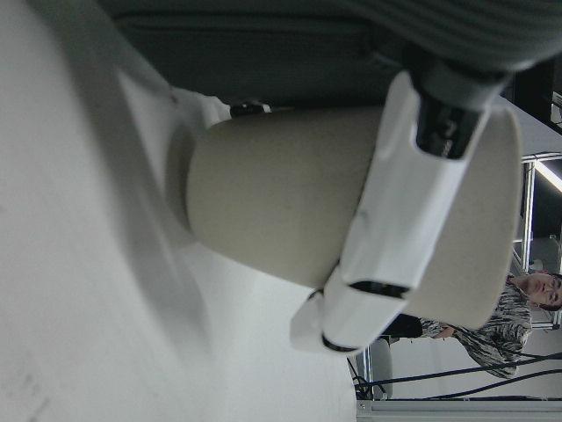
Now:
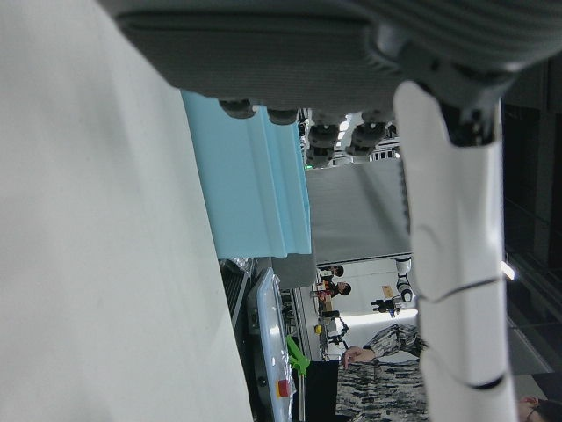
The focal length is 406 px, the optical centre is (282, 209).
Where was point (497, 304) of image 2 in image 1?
moved
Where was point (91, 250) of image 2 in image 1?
out of view
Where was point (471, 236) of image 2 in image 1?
moved
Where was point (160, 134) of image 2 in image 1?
out of view
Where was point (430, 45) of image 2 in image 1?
on the gripper
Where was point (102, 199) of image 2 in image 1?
out of view
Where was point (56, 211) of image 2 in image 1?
out of view
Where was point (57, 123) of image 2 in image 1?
out of view
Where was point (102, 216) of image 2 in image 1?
out of view
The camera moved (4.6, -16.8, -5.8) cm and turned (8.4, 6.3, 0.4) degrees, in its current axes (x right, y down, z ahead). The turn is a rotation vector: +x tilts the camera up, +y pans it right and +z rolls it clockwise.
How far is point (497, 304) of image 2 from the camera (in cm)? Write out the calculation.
Same point in image 1: it moved, so can't triangulate
Depth by eye ~ 10.2 cm
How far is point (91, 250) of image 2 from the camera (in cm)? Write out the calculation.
Same point in image 1: out of view, so can't triangulate
Depth by eye ~ 25.7 cm
